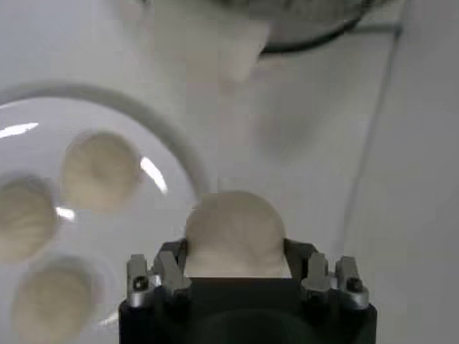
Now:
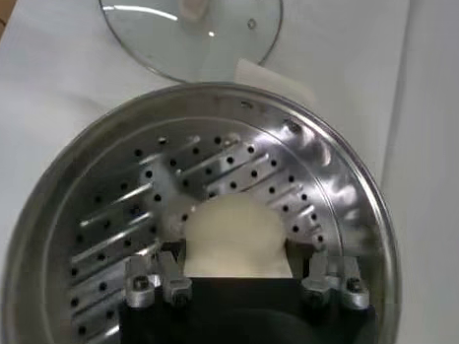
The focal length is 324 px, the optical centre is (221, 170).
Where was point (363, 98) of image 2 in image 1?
out of view
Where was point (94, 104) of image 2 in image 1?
out of view
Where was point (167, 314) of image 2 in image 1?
on the gripper
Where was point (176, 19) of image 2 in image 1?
out of view
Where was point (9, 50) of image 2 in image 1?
out of view
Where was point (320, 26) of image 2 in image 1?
out of view
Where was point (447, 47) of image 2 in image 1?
out of view
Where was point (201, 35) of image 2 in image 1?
out of view
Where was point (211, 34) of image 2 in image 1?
out of view
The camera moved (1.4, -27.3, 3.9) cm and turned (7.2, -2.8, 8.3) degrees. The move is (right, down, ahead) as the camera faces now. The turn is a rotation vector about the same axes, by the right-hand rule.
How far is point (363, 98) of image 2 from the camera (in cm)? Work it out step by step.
Match in image 1: out of view, so can't triangulate
Depth by eye ≈ 54.2 cm
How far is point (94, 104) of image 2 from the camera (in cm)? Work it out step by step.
Match in image 1: out of view, so can't triangulate
Depth by eye ≈ 43.1 cm
